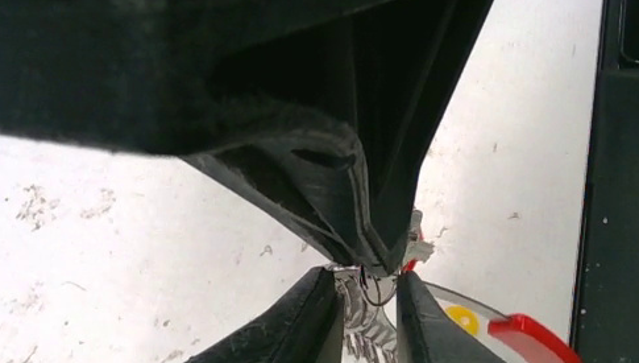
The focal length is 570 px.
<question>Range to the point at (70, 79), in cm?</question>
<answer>4</answer>
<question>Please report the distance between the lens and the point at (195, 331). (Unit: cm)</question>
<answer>33</answer>
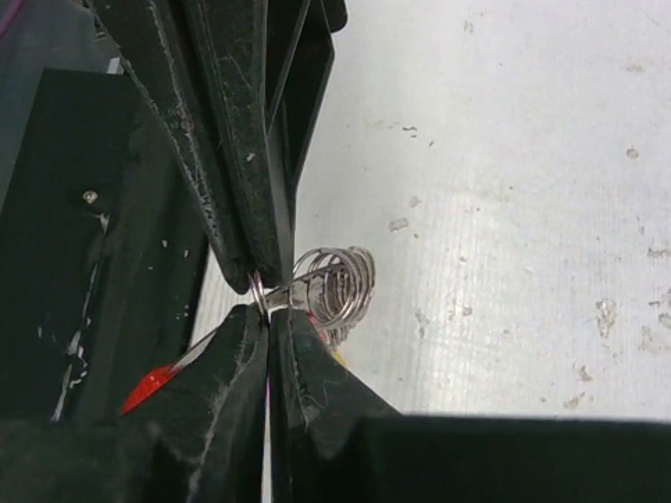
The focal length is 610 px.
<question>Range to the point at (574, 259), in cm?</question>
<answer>35</answer>
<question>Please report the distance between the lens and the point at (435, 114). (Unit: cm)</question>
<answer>38</answer>
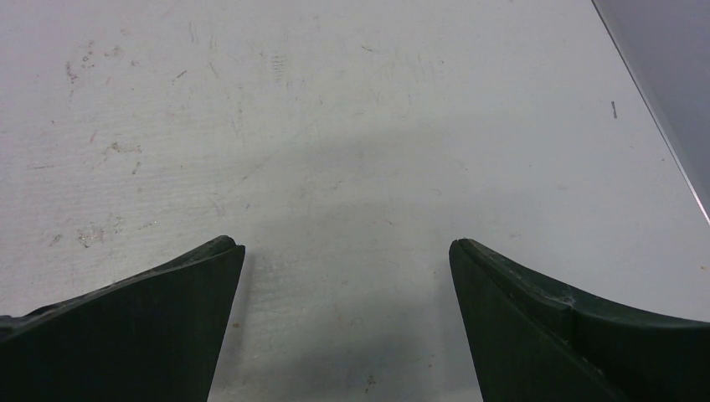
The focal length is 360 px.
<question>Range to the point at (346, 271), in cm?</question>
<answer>17</answer>
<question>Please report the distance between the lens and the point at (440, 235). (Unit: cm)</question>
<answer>19</answer>
